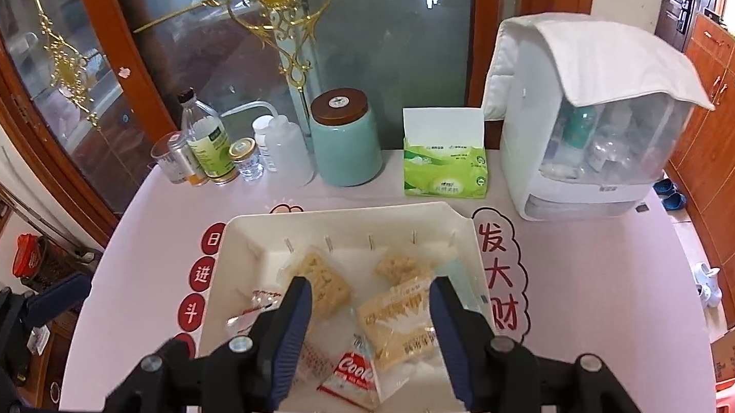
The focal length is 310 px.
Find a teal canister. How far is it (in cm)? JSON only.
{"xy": [344, 131], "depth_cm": 43.1}
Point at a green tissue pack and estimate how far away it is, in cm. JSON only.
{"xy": [444, 147], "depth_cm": 45.0}
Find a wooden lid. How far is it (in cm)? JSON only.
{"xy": [338, 105], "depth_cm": 43.6}
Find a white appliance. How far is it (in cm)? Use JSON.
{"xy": [574, 166], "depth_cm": 34.3}
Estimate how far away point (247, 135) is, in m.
0.538
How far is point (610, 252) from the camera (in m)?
0.377
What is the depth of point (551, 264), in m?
0.385
